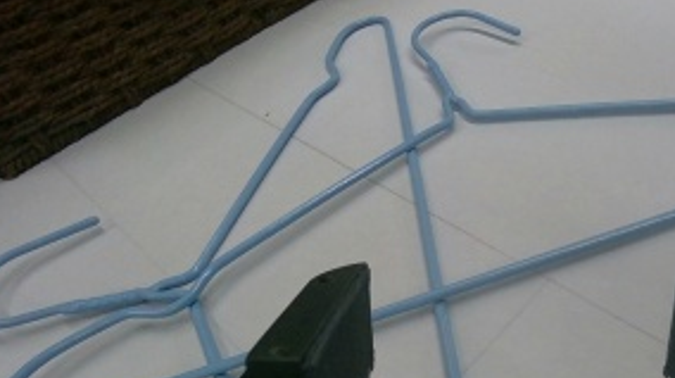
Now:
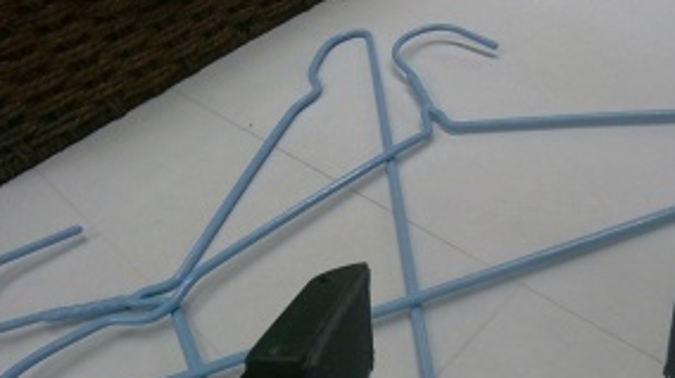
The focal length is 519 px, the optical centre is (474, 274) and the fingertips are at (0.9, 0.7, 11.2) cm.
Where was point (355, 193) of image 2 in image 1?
[375, 184]
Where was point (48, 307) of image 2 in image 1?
[66, 300]
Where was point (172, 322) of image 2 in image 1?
[191, 315]
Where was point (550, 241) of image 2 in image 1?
[578, 235]
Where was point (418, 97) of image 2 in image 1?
[438, 86]
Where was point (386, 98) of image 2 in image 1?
[405, 87]
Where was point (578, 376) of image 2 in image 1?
[610, 376]
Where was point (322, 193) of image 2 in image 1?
[341, 184]
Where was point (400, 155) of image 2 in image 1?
[420, 145]
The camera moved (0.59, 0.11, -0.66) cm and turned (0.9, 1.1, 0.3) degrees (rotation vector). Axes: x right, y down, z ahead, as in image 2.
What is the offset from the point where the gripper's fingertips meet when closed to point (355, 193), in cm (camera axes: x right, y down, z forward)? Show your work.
In image 1: (375, 184)
Lens distortion: small
With the camera's turn undone = (375, 184) rotated by (-0.9, -1.1, -0.3) degrees = (364, 193)
Disparity in x = 364 − 355 = 9 px, too small to triangulate
Estimated depth ≈ 24.7 cm
Right of the camera = (x − centre x) × depth ÷ focal length = (355 − 474) × 24.7 ÷ 519 = -5.7 cm
Down from the camera = (y − centre y) × depth ÷ focal length = (193 − 274) × 24.7 ÷ 519 = -3.9 cm
Offset = (right, down, depth) − fingertips = (-5.7, -3.9, 24.7) − (0.9, 0.7, 11.2) = (-6.6, -4.6, 13.5) cm
Between the fingers? no
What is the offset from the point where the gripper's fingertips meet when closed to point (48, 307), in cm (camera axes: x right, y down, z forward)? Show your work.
In image 1: (66, 300)
Lens distortion: small
With the camera's turn undone = (66, 300) rotated by (-0.9, -1.1, -0.3) degrees = (49, 311)
Disparity in y = 311 − 307 = 4 px, too small to triangulate
Estimated depth ≈ 22.7 cm
Right of the camera ≈ -18.9 cm
Down from the camera ≈ 1.5 cm
Offset = (right, down, depth) − fingertips = (-18.9, 1.5, 22.7) − (0.9, 0.7, 11.2) = (-19.8, 0.8, 11.5) cm
Between the fingers? no
